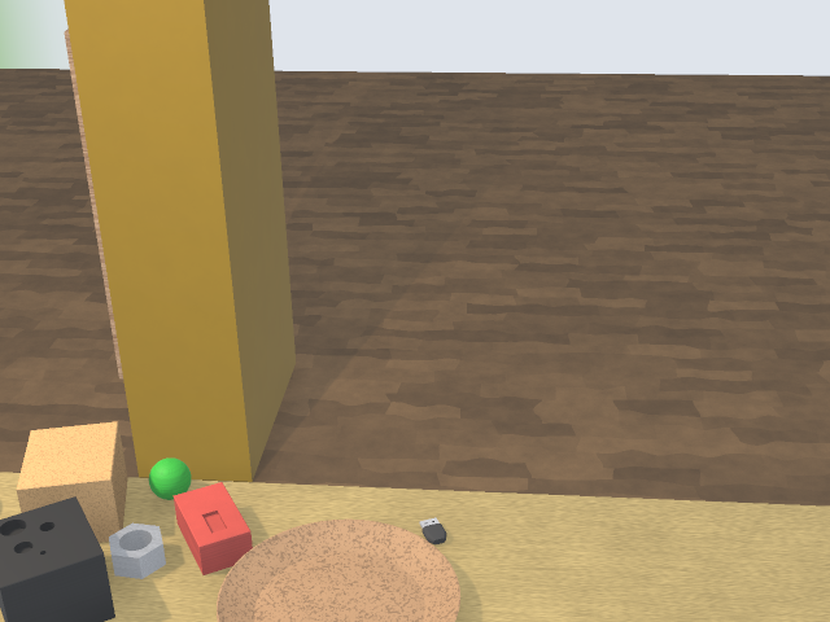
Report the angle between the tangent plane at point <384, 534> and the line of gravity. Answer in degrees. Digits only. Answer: 62
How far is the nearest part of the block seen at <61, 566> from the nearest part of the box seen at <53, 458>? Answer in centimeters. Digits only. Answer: 1.6
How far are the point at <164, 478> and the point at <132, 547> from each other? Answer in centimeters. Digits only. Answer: 6.5
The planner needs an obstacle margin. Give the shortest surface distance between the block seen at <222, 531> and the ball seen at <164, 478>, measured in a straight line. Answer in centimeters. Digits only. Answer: 2.1
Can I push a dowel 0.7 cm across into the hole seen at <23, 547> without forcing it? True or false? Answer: true
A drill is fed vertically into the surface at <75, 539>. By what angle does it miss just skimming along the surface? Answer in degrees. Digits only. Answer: 90
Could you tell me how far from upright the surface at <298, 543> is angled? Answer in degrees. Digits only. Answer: 64
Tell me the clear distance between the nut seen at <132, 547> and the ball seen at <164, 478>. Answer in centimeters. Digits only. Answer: 4.7
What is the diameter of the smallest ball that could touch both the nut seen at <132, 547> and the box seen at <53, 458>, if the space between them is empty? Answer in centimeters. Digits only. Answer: 1.2
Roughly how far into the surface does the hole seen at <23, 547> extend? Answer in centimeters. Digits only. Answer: 0.5
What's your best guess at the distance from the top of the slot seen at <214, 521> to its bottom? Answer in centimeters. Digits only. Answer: 0.3
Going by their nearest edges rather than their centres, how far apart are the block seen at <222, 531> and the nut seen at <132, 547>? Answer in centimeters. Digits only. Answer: 1.8
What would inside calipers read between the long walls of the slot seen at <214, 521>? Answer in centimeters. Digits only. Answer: 1.2
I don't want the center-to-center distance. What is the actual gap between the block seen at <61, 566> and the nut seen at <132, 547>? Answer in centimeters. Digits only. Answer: 1.2
